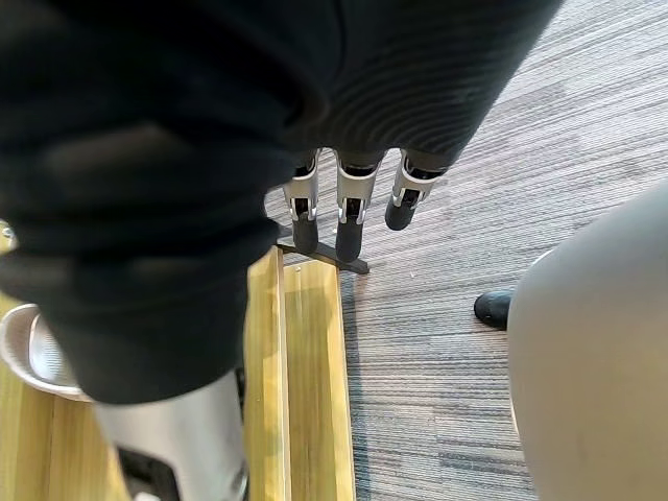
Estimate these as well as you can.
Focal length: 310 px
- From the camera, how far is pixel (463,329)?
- Depth: 550mm.
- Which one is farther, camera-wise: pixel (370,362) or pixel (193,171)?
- Pixel (370,362) is more distant.
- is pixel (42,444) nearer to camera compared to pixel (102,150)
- no
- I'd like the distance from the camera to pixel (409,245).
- I'd say 624mm.
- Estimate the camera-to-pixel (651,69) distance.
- That's 460mm.
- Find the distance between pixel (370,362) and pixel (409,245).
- 248mm or so.
